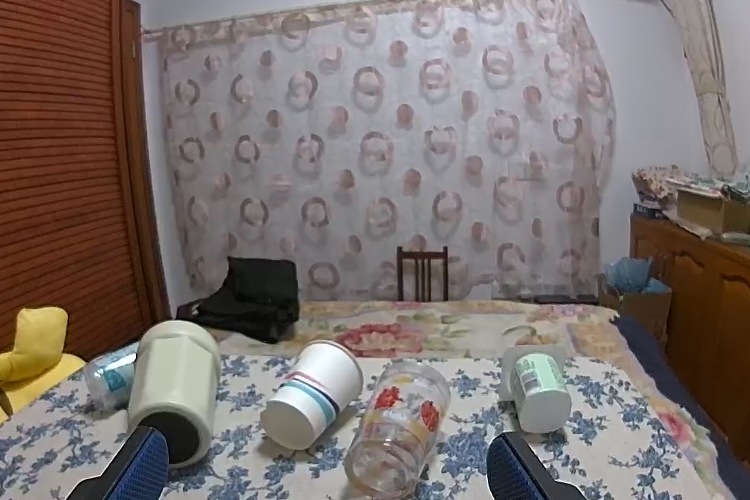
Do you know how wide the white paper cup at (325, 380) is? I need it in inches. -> roughly 2.1 inches
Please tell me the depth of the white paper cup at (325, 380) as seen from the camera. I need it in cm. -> roughly 37.9 centimeters
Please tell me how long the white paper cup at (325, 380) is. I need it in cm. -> roughly 10.3 centimeters
